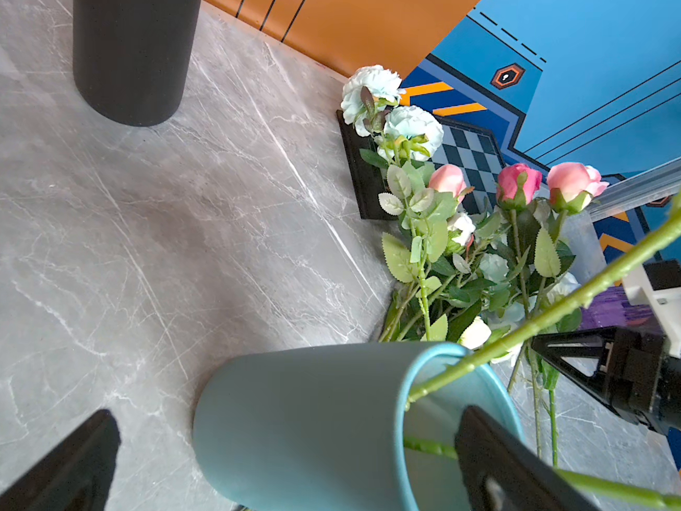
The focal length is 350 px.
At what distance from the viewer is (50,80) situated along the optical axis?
279mm

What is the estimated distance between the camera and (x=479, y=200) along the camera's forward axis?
1.817ft

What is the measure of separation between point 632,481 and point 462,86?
2.003 feet

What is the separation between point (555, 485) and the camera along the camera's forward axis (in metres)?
0.079

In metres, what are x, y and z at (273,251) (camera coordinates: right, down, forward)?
(-0.073, -0.004, 0.364)

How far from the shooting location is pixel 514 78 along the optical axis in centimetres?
58.8

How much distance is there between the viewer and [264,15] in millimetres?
466

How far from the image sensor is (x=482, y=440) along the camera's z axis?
97 mm

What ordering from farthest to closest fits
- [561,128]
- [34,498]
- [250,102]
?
[561,128], [250,102], [34,498]

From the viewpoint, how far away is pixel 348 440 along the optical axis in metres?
0.141

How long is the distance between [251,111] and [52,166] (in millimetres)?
216

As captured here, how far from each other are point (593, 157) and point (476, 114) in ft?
0.951

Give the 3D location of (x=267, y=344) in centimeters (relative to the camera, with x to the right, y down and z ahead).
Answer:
(-7.1, 7.8, 33.1)

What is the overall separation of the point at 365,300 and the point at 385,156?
0.169 metres

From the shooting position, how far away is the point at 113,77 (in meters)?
0.261

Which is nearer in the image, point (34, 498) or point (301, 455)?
point (34, 498)

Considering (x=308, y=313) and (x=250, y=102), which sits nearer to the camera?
(x=308, y=313)

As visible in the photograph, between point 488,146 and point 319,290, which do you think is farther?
point 488,146

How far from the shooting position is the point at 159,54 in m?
0.254

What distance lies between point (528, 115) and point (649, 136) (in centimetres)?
23.8

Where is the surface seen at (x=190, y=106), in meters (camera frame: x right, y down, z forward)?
(-0.165, -0.153, 0.356)

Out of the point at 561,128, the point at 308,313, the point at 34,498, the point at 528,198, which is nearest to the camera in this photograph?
the point at 34,498

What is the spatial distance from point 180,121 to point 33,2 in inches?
6.77
